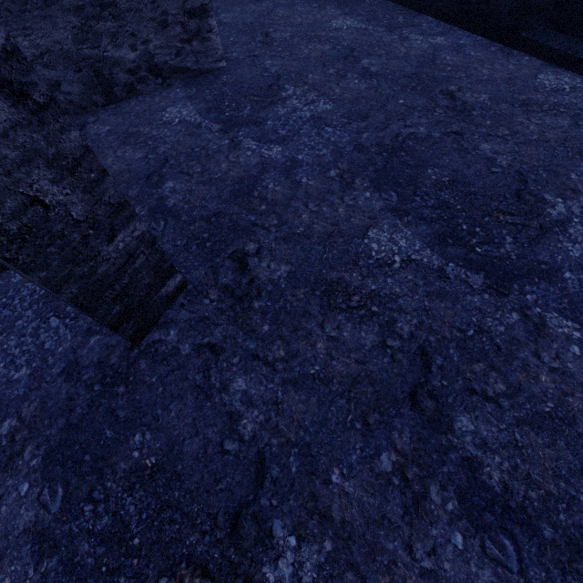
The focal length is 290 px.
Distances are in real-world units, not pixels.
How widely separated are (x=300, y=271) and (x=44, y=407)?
2.06 m

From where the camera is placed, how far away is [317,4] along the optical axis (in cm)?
539

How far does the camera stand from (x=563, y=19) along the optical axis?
145 inches

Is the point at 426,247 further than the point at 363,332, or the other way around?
the point at 426,247

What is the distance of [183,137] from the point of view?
11.6 ft

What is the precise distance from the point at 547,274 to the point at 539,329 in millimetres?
495

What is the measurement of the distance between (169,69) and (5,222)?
411cm

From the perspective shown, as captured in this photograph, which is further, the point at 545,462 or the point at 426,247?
the point at 426,247

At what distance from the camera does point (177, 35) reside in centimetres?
387

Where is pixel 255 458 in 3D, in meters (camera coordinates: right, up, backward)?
(-0.22, -1.00, -1.75)

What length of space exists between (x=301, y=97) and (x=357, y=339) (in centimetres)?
336

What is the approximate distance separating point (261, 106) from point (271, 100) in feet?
0.55

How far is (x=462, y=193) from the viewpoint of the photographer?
2699 mm

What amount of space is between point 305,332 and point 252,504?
1069 mm

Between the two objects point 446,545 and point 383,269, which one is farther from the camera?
point 383,269

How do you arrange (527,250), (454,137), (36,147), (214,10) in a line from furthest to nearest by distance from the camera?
(214,10)
(454,137)
(527,250)
(36,147)

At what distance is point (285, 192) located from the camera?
290 centimetres

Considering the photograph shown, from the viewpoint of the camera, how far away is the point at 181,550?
5.12 ft

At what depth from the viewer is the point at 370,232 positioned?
2555mm

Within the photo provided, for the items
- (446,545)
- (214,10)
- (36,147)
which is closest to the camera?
(36,147)

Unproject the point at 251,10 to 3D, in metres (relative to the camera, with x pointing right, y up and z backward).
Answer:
(-0.75, 5.31, -5.51)

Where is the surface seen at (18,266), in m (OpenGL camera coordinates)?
(-1.21, 0.11, -1.29)

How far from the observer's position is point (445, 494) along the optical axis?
5.22ft
